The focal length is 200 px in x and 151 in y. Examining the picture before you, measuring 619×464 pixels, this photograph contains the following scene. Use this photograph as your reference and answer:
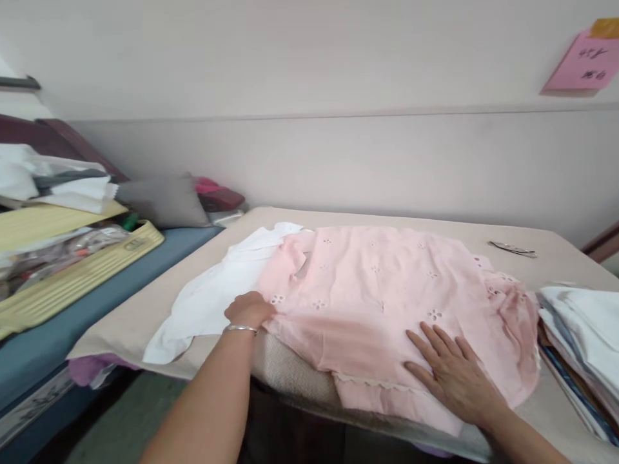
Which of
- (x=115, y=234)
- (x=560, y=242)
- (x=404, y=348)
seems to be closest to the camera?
(x=404, y=348)

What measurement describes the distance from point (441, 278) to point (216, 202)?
982 mm

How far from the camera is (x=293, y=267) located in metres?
0.61

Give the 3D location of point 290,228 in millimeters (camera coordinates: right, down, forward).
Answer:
(-72, -21, 816)

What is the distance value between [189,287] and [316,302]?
344mm

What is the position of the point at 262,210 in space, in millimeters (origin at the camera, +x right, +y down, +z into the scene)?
(-221, -141, 997)

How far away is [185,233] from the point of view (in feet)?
2.88

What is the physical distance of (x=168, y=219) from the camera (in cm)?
84.6

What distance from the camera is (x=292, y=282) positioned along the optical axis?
0.56 meters

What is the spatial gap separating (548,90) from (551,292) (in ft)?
2.38

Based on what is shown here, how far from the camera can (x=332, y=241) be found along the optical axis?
72.3 centimetres

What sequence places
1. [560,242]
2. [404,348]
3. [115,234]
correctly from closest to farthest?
[404,348] < [115,234] < [560,242]

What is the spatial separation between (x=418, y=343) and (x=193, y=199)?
962mm

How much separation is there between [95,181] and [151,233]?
0.25m

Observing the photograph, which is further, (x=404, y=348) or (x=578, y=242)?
(x=578, y=242)

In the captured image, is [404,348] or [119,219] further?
[119,219]

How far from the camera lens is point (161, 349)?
1.377ft

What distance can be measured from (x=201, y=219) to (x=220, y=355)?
2.407 ft

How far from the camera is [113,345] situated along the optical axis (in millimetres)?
477

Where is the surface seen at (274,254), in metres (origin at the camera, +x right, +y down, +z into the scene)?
(-0.108, 0.097, 0.655)

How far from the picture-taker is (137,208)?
2.770ft

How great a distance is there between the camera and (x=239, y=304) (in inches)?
16.82

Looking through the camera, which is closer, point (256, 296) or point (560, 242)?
point (256, 296)
